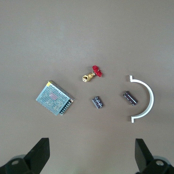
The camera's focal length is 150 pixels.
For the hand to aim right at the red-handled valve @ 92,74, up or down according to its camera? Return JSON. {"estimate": "up"}
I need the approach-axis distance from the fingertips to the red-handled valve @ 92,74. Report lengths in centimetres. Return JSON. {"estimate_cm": 42.5}
